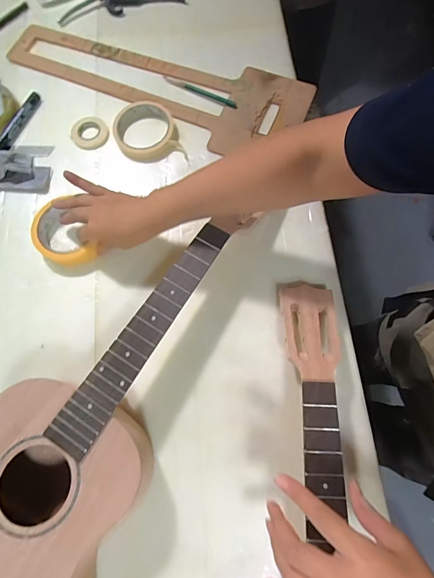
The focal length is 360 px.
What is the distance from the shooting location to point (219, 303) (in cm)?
46.7

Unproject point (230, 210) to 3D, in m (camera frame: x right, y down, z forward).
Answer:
(0.015, -0.087, 0.392)

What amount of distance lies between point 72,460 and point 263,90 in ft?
1.87

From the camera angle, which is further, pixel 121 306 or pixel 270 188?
pixel 121 306

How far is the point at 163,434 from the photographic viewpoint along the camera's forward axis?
43.1 centimetres

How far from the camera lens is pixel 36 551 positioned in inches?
13.13

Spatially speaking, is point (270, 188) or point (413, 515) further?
point (413, 515)

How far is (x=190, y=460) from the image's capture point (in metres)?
0.42

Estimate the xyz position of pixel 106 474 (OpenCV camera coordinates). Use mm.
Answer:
(-107, 179, 355)

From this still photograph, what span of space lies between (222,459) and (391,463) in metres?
0.52

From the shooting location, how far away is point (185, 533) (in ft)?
1.33

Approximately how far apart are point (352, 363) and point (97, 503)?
31.6cm

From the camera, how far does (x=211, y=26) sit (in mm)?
633

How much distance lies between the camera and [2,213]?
0.52 meters

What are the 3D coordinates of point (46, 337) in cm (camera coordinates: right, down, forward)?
(-22.0, 6.2, 47.2)

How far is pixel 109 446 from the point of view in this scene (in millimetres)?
361

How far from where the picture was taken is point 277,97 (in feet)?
1.84

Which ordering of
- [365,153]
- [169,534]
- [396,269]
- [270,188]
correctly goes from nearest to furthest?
1. [365,153]
2. [270,188]
3. [169,534]
4. [396,269]

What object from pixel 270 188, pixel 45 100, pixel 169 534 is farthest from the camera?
pixel 45 100

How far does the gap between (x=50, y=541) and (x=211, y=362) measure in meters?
0.23

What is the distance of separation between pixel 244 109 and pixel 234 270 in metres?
0.27

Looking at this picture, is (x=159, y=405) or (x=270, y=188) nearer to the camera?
(x=270, y=188)

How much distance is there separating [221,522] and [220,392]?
137mm
